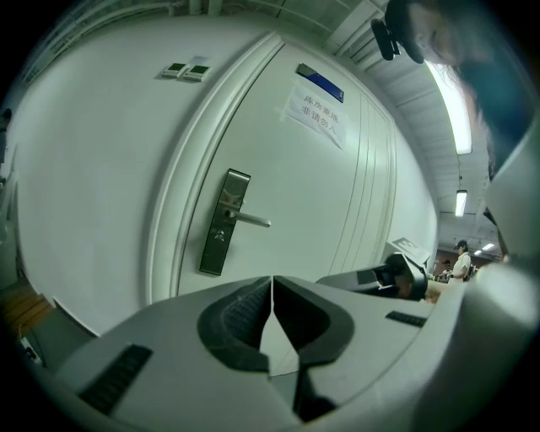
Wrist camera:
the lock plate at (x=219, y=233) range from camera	36.5 cm
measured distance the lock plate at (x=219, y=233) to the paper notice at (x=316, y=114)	61.0 cm
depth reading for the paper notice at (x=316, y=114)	44.9 cm
